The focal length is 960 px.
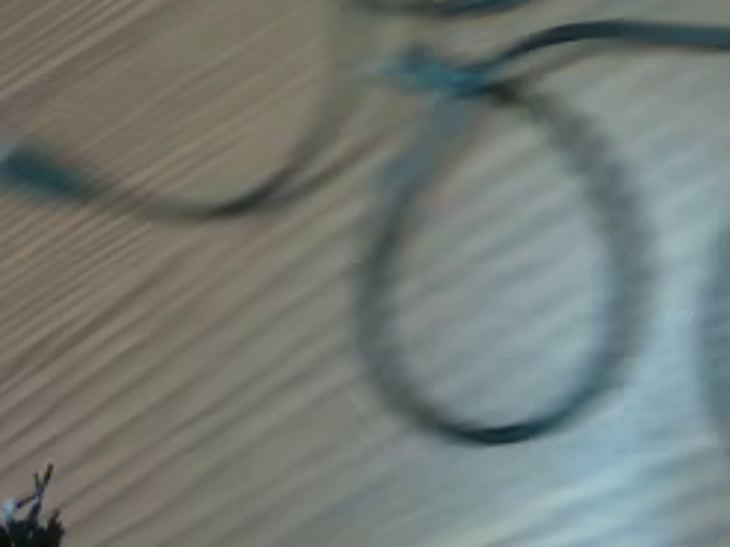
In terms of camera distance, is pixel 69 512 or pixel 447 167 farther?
pixel 69 512

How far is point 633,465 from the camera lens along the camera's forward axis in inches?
10.01

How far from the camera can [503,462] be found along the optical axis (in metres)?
0.271

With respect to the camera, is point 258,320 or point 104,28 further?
point 104,28

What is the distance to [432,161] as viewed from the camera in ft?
0.965

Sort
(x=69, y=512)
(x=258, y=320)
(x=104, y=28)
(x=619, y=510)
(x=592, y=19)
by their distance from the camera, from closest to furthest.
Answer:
(x=619, y=510) < (x=592, y=19) < (x=258, y=320) < (x=69, y=512) < (x=104, y=28)

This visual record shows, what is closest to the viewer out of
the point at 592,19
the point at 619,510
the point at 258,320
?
the point at 619,510

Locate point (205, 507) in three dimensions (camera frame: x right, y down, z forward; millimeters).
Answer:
(-48, 72, 315)

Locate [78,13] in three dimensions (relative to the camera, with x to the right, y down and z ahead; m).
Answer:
(-0.104, -0.097, 0.370)

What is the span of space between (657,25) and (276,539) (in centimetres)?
19.1

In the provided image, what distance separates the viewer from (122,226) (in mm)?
346

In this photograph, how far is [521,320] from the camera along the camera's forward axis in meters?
0.274

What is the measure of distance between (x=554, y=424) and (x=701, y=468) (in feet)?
0.139

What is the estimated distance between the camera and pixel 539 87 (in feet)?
0.923

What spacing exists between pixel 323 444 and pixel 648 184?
124 mm

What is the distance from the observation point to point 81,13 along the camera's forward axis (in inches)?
14.54

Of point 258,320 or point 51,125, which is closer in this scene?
point 258,320

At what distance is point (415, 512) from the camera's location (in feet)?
0.923

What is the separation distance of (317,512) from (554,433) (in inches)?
3.05

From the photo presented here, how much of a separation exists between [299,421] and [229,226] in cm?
6.9

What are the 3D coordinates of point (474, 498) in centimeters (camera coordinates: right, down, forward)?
(3.2, 6.3, 27.4)

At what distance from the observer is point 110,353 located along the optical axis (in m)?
0.340
